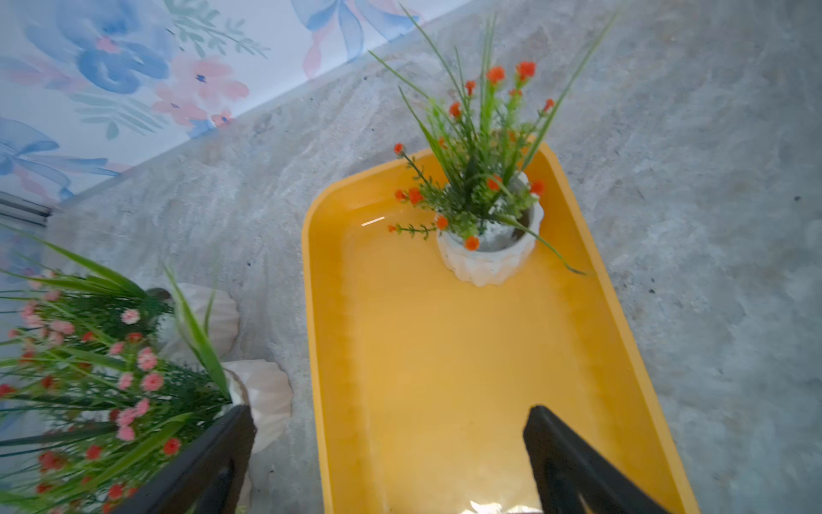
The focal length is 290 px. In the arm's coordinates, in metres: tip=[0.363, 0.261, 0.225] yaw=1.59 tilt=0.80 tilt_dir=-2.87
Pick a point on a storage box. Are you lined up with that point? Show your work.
Storage box: pixel (400, 378)
Spot straight below the gripper: (447, 375)
Gap right in the picture ≈ -0.048 m
Gap up in the picture ≈ -0.004 m
Picture right, in the arm's axes = (cos(yaw), sin(yaw)) = (cos(1.59), sin(1.59)) = (-0.019, 1.000)
Picture up, in the arm's axes = (-sin(yaw), cos(yaw)) = (-1.000, -0.019)
Move = gap right * picture right + gap up * picture up = -0.048 * (-0.019, 1.000) + (-0.004) * (-1.000, -0.019) = (0.005, -0.048) m
Target = tip + move = (0.363, 0.261) + (0.005, -0.048) = (0.368, 0.213) m
Distance to move = sqrt(0.005^2 + (-0.048)^2) = 0.048 m
Lined up (within 0.02 m)? 0.048 >= 0.02, so no
